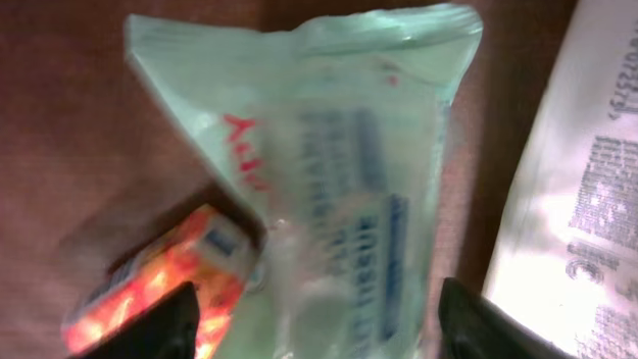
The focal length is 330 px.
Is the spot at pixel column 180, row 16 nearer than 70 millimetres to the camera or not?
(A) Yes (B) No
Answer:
(B)
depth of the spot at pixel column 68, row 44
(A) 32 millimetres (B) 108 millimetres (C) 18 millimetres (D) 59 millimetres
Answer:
(B)
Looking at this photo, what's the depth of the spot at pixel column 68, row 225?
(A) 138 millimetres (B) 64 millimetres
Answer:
(A)
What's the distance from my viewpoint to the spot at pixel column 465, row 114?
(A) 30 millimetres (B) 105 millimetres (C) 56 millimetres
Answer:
(B)
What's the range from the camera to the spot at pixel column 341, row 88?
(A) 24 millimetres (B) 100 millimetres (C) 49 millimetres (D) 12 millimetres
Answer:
(B)
